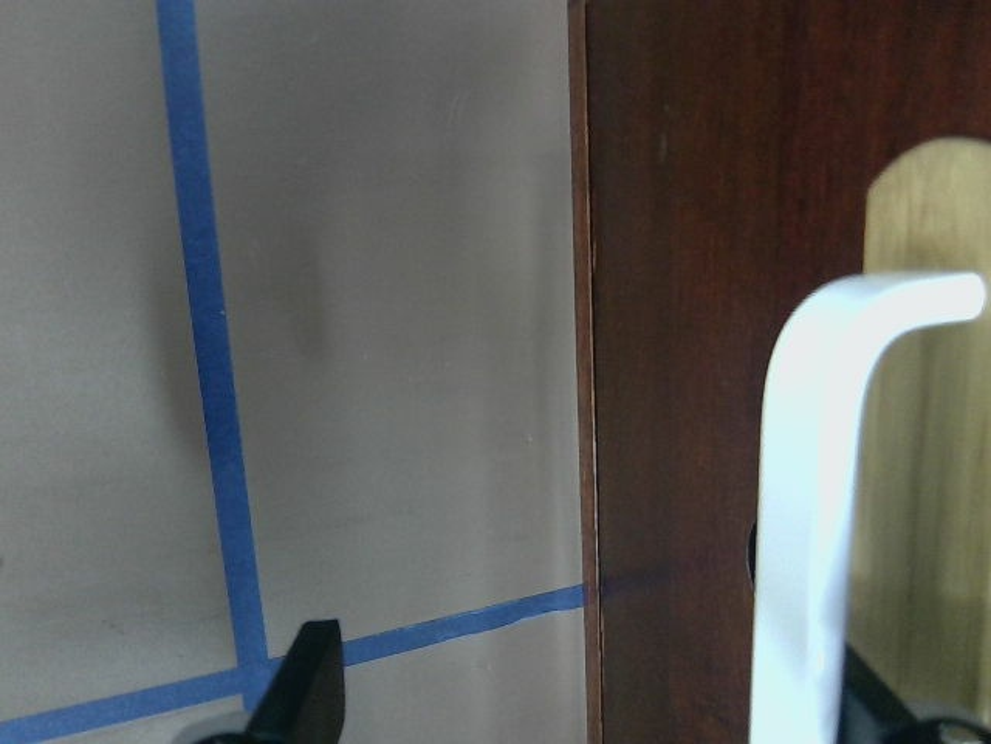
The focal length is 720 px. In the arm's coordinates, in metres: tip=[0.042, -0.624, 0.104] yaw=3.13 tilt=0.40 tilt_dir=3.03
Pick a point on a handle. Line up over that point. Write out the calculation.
Handle: pixel (830, 344)
Spot straight below the gripper: (420, 495)
Gap right in the image ≈ 0.030 m
Gap up in the image ≈ 0.066 m
Image right, in the arm's axes = (cos(yaw), sin(yaw)) = (cos(3.13), sin(3.13)) = (-1.000, 0.012)
Image up, in the arm's axes = (-sin(yaw), cos(yaw)) = (-0.012, -1.000)
Move = gap right * image right + gap up * image up = 0.030 * (-1.000, 0.012) + 0.066 * (-0.012, -1.000) = (-0.031, -0.066) m
New position = tip + move = (0.042, -0.624) + (-0.031, -0.066) = (0.011, -0.690) m
Distance to move = sqrt((-0.031)^2 + (-0.066)^2) = 0.073 m
Lined up already (within 0.02 m)? 0.073 >= 0.02, so no
